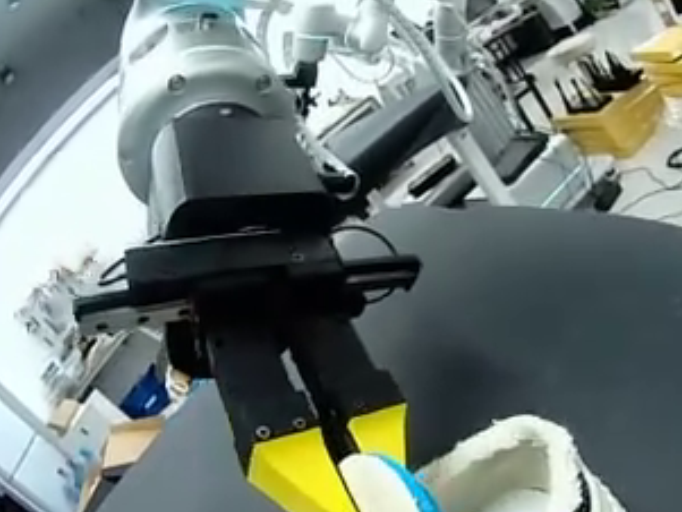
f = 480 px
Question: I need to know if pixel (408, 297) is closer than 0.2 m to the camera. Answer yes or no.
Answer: No

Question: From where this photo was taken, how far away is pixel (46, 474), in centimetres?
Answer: Maybe 322.5 cm.

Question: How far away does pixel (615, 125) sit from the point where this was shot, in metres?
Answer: Estimated at 1.797 m.

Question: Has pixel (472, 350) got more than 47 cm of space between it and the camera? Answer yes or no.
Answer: No

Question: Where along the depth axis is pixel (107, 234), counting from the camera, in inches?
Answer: Close to 166.3 in.

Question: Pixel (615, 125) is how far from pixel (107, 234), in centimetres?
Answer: Best guess: 417.1 cm.

